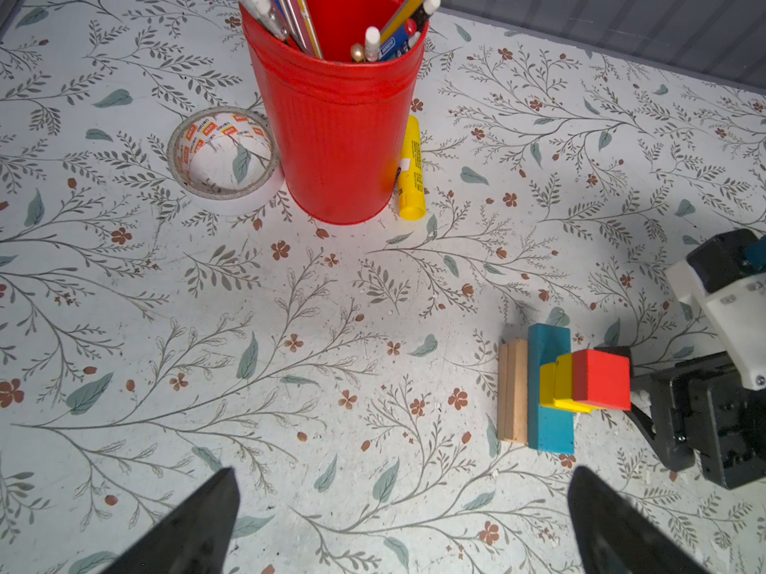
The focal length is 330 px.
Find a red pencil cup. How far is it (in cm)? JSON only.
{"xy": [338, 106], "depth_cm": 19.3}
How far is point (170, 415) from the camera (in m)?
0.249
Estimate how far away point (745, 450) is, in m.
0.212
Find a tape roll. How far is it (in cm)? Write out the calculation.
Location: (222, 147)
Edge pixels: (205, 109), (242, 214)
Apparent span = √((242 - 205)² + (214 - 109)²) = 111 px
Physical span ≈ 9.6 cm
Depth = focal length × physical span / apparent span = 330 × 9.6 / 111 = 28.5 cm
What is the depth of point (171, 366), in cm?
25.8
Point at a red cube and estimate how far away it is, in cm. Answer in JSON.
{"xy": [601, 372], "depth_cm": 20.6}
